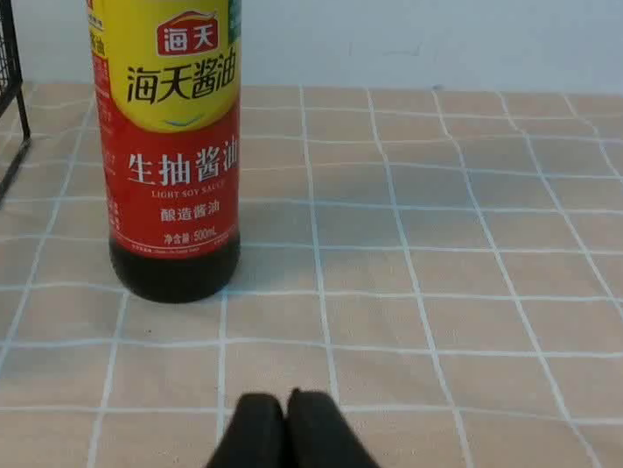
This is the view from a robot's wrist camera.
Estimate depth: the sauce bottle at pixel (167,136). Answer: 31.0 cm
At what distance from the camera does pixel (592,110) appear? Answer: 56.8 cm
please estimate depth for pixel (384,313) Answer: 38.0 cm
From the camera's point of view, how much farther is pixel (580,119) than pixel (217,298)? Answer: 17.8 cm
